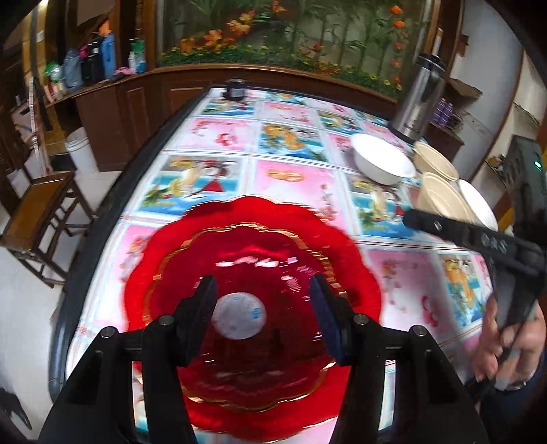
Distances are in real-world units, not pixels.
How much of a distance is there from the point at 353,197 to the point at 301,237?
0.15 metres

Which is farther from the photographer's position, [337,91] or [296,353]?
[337,91]

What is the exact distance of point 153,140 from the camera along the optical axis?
13.36 inches

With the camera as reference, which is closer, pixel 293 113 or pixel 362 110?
pixel 293 113

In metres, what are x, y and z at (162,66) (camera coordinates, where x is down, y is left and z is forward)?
(-1.020, 0.652, 0.961)

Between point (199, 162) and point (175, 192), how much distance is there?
0.238 ft

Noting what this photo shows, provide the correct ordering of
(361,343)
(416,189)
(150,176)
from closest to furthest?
(361,343) < (150,176) < (416,189)

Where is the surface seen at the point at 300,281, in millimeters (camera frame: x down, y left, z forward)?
(54, -35, 191)

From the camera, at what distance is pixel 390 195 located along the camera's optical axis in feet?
1.03

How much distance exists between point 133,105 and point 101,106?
9.83 inches

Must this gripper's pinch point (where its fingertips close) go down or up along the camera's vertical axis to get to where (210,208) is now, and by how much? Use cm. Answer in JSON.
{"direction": "up", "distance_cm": 5.0}

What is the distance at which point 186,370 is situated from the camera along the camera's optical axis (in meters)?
0.12

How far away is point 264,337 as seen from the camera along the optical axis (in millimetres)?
159

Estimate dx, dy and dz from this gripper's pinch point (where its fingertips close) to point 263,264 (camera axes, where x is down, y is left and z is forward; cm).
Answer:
(0.4, -0.1, 6.7)

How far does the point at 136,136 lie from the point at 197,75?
23.94 inches

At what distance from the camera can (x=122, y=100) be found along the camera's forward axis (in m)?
0.96

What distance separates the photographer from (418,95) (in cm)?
39.0

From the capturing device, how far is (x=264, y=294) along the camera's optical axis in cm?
18.5

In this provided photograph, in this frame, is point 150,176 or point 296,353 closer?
point 296,353

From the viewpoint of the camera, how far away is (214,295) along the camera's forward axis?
108mm

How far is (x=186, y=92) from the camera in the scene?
109.4cm

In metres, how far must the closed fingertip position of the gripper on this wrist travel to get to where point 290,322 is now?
0.07

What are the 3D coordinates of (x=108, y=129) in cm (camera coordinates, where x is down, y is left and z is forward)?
(-66.1, 108.1, 107.1)

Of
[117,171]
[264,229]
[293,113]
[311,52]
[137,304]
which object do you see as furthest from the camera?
[117,171]

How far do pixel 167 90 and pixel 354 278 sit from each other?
146.4 cm

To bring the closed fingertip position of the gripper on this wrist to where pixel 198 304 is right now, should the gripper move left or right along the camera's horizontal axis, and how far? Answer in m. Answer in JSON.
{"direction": "left", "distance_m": 0.029}

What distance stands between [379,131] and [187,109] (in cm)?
53.2
